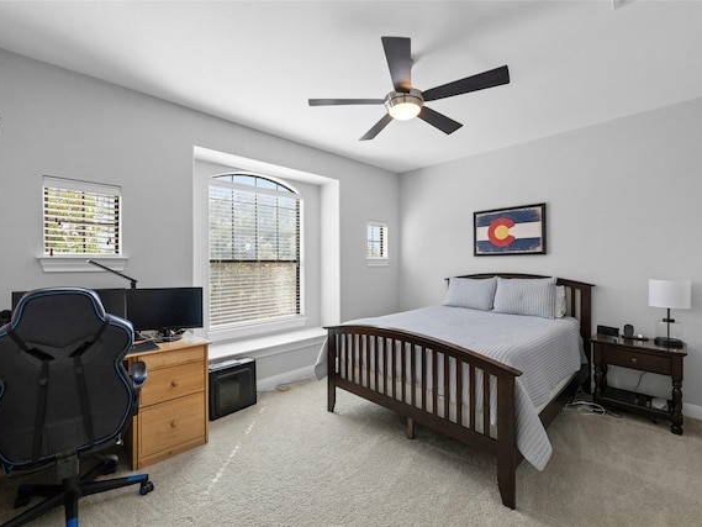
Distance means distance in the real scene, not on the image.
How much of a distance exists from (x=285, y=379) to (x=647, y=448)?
3.13 metres

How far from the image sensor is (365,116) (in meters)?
3.13

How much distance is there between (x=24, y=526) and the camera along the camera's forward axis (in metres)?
1.72

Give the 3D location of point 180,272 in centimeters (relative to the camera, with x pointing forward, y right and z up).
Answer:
(295, -148, -8)

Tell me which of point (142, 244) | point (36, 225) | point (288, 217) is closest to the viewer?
point (36, 225)

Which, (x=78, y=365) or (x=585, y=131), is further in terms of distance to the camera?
(x=585, y=131)

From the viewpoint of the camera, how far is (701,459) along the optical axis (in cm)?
216

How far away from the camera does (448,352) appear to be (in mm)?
2096

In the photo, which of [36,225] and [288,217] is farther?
[288,217]

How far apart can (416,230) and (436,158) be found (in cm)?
105

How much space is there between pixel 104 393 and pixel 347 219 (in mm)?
3222

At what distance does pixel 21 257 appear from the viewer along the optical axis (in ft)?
7.43

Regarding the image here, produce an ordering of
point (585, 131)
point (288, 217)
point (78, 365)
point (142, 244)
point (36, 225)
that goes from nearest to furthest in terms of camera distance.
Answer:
1. point (78, 365)
2. point (36, 225)
3. point (142, 244)
4. point (585, 131)
5. point (288, 217)

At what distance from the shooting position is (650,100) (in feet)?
9.12

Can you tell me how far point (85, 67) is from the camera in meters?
2.41

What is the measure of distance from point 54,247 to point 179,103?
1.52 metres

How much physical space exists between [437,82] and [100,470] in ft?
11.3

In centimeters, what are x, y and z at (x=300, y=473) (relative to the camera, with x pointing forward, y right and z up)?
(211, -31, -132)

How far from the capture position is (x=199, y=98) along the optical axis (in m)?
2.83

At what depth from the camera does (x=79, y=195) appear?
2.53m

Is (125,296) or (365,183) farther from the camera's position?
(365,183)

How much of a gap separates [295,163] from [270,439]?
110 inches

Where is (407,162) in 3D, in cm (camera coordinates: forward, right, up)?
(455, 79, 139)
